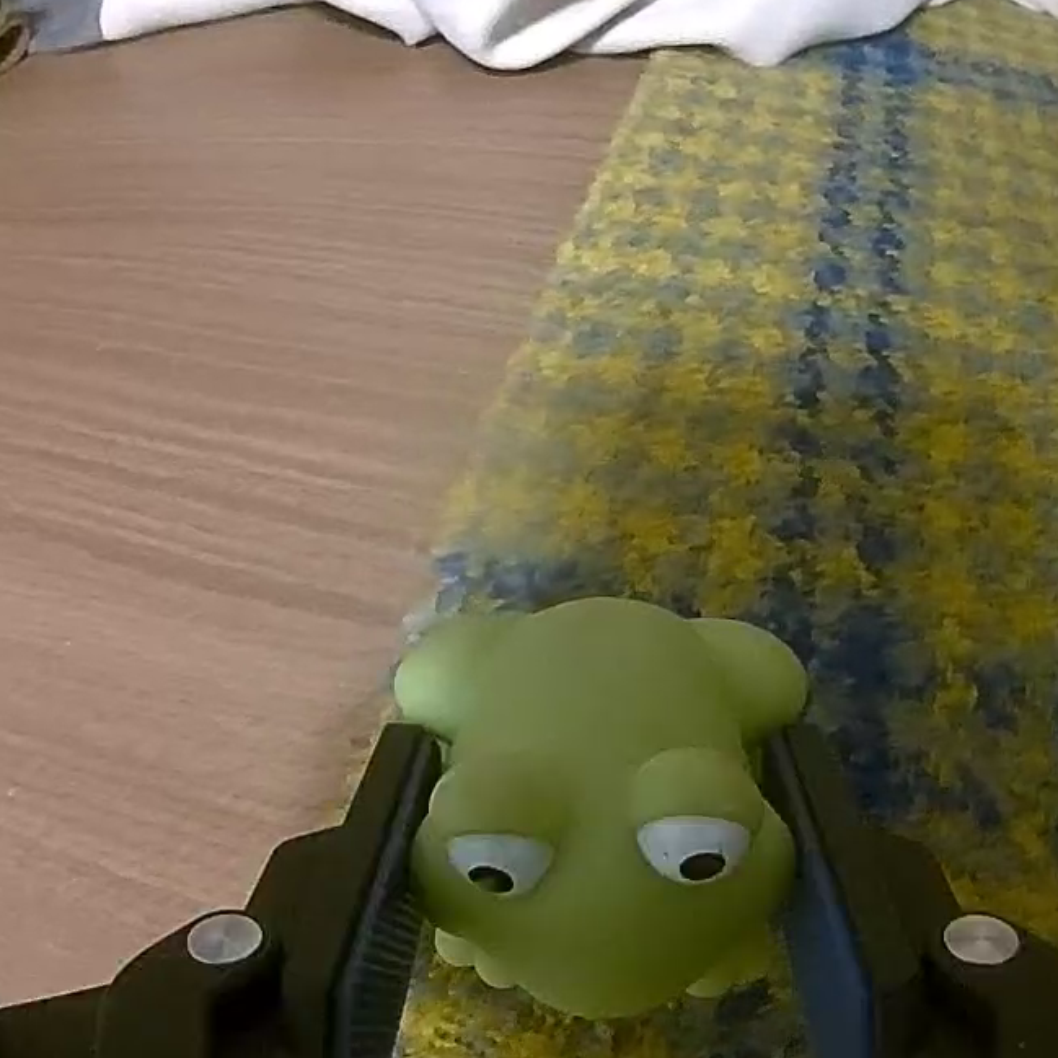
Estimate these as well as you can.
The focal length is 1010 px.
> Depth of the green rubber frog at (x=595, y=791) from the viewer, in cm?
I'd say 9 cm.
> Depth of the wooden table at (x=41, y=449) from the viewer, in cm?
I'd say 23 cm.
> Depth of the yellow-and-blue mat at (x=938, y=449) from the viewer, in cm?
I'd say 21 cm.
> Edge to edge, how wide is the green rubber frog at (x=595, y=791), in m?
0.03 m
